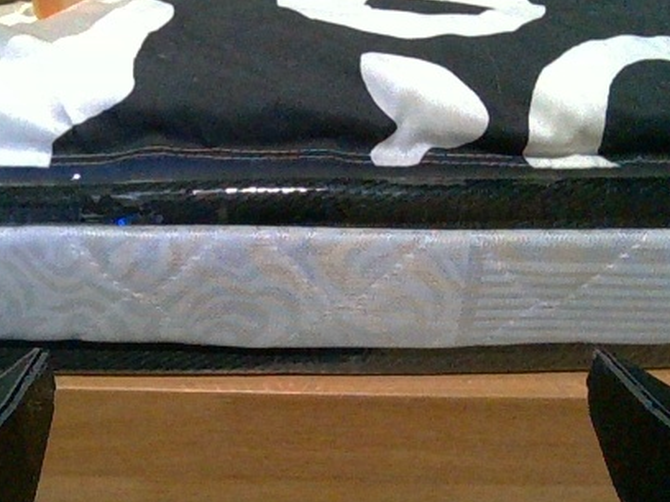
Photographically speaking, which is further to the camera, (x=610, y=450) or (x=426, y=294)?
(x=426, y=294)

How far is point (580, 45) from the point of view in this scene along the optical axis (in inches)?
10.46

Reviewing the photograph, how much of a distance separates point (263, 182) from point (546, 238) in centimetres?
10.1

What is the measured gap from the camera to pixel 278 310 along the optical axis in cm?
24.4

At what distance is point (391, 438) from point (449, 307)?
0.06 meters

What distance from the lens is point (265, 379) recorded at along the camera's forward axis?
249mm

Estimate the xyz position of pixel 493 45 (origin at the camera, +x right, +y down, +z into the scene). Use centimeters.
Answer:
(6.2, -8.2, 26.4)

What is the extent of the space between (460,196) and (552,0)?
0.15 metres

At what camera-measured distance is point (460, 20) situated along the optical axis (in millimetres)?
286

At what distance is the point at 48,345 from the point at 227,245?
8.5cm

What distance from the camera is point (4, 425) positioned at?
7.9cm

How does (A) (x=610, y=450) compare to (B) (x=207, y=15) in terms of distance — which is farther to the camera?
(B) (x=207, y=15)

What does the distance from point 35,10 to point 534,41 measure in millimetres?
219

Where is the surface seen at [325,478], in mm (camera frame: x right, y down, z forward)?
(-4, 91, 266)

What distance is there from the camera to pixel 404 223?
23.4 cm

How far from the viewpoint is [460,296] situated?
0.808ft

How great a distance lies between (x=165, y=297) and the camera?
236 mm

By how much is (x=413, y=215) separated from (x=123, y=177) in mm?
101

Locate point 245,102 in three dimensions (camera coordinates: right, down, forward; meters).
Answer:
(-0.032, -0.053, 0.228)

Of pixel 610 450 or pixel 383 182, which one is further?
pixel 383 182

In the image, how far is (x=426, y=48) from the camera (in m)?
0.26
